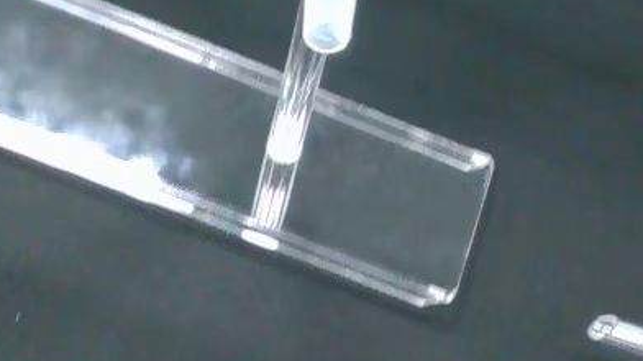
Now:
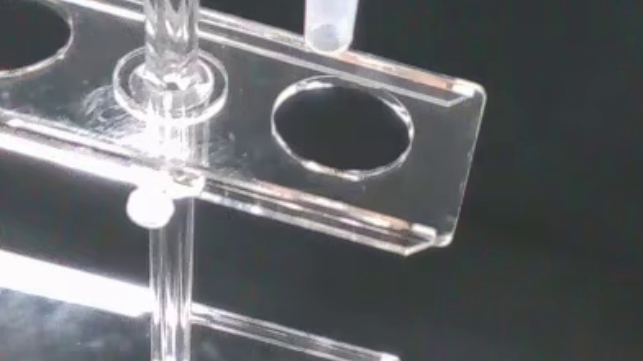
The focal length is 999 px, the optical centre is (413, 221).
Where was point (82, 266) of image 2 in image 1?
[200, 38]
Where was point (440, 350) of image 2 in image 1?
[526, 159]
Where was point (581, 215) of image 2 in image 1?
out of view
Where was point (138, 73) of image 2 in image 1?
out of view
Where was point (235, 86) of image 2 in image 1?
out of view
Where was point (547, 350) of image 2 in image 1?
[623, 174]
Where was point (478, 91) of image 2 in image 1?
out of view
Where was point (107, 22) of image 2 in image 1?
out of view
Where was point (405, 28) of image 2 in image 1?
out of view
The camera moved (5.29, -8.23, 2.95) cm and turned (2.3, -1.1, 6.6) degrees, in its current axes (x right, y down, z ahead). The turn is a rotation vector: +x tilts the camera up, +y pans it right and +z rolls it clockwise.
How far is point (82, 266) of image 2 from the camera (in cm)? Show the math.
Match in image 1: (200, 38)
Lens distortion: small
Corrected for the turn = (200, 38) rotated by (-2.3, 1.1, -6.6) degrees = (204, 104)
Shift in y = 104 − 266 = -162 px
Pixels from centre = 104 − 221 = -117 px
Depth = (focal length × move down − pixels from centre × move ahead) / shift = (999 × (-8.23) − (-117) × 2.95) / (-162) = (-8221.77 − (-345.15)) / (-162) = -7876.62 / (-162) = 48.6 cm
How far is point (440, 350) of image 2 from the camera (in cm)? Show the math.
Match in image 1: (526, 159)
Lens distortion: small
Corrected for the turn = (526, 159) rotated by (-2.3, 1.1, -6.6) degrees = (540, 185)
Shift in y = 185 − 350 = -165 px
Pixels from centre = 185 − 221 = -36 px
Depth = (focal length × move down − pixels from centre × move ahead) / shift = (999 × (-8.23) − (-36) × 2.95) / (-165) = (-8221.77 − (-106.2)) / (-165) = -8115.57 / (-165) = 49.2 cm
